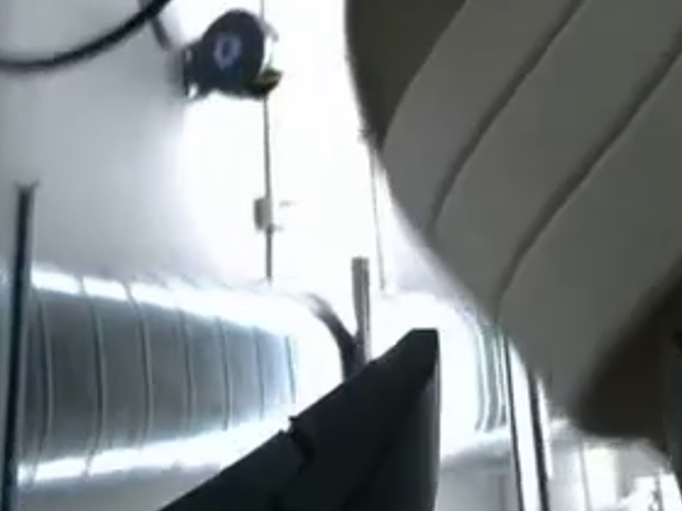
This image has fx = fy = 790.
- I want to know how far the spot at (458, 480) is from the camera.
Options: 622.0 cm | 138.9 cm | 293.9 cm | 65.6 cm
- 293.9 cm
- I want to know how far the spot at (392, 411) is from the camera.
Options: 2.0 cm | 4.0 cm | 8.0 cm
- 8.0 cm
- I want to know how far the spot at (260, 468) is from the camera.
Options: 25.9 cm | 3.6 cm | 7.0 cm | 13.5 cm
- 7.0 cm
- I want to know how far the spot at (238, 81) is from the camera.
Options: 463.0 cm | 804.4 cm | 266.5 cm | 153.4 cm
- 266.5 cm
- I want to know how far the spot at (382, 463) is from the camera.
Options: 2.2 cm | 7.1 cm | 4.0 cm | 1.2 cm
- 7.1 cm
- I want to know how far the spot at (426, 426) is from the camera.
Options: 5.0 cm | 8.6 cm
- 8.6 cm
